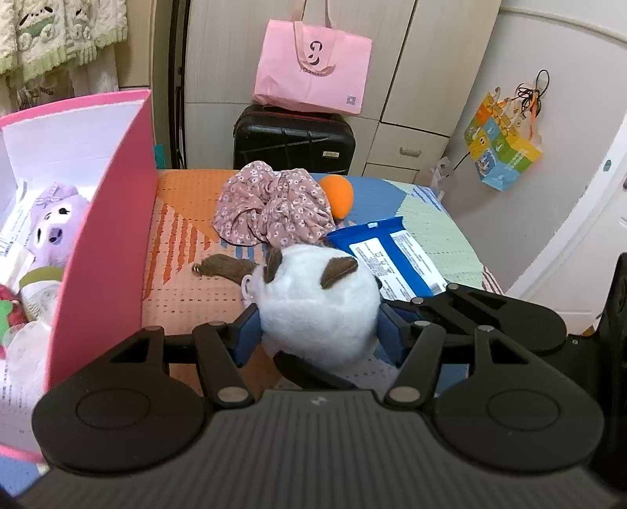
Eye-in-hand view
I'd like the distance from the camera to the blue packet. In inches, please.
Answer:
Around 9.9 inches.
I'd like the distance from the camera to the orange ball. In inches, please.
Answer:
Estimated at 11.3 inches.
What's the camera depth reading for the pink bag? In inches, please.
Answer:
28.4 inches or so.
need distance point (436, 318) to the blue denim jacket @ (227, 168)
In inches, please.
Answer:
There isn't a blue denim jacket in this view.
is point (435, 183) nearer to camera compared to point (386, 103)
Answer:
no
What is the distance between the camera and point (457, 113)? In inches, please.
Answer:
Approximately 39.5 inches.
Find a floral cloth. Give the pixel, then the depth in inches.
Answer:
(274, 207), 9.5 inches
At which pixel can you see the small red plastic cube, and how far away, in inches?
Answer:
I don't see any small red plastic cube in this image.
